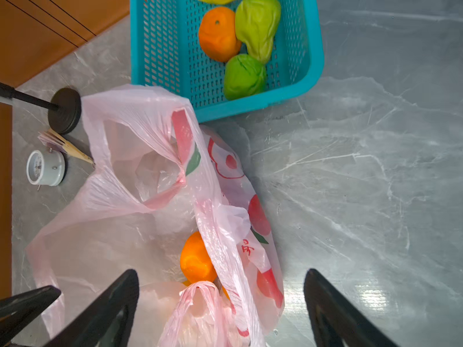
Find the depth of the orange fruit located at <220, 45>. 12.6 inches.
How far am I from the green fruit located at <245, 70>, measured at the fingertips? 10.3 inches.
In its own camera frame, must the tool tip rise or drop to point straight at the teal basket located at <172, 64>? Up.
Compared with the jaws, is the teal basket on the left or the right? Left.
